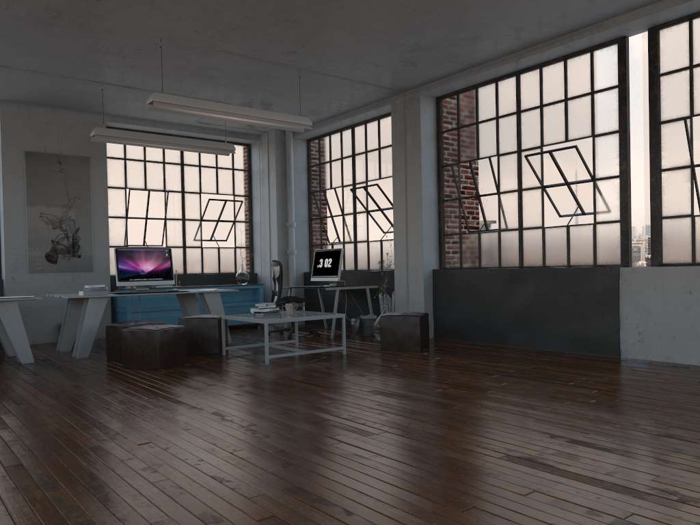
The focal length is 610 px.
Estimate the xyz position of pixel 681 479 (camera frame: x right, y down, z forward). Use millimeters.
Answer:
(1410, 852, 2580)

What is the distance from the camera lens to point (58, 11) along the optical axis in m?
5.37

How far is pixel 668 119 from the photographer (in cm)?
568

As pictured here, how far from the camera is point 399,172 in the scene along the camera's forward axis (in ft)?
26.8

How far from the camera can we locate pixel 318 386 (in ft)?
15.8

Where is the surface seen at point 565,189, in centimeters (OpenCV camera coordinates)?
(236, -99, 662)

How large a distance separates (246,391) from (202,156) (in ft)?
21.0

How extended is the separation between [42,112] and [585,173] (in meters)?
7.09

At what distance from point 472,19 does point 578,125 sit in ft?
5.47

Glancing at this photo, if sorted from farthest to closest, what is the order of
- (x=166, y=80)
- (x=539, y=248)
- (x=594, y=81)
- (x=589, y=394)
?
(x=166, y=80), (x=539, y=248), (x=594, y=81), (x=589, y=394)

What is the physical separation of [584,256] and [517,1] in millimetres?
2655

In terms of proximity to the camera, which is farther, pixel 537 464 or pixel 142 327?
pixel 142 327

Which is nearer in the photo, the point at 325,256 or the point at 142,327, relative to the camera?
the point at 142,327

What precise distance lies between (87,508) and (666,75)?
5920 millimetres

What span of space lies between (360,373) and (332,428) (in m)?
1.86

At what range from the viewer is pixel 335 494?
249 cm

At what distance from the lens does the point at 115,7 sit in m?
5.31

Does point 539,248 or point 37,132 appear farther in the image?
point 37,132

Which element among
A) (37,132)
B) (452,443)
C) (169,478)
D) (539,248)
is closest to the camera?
(169,478)

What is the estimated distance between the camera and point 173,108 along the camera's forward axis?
5979 mm

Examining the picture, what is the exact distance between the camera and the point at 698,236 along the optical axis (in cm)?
552

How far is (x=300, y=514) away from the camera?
229 centimetres

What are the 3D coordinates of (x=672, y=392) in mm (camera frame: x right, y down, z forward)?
(2308, 805, 4331)
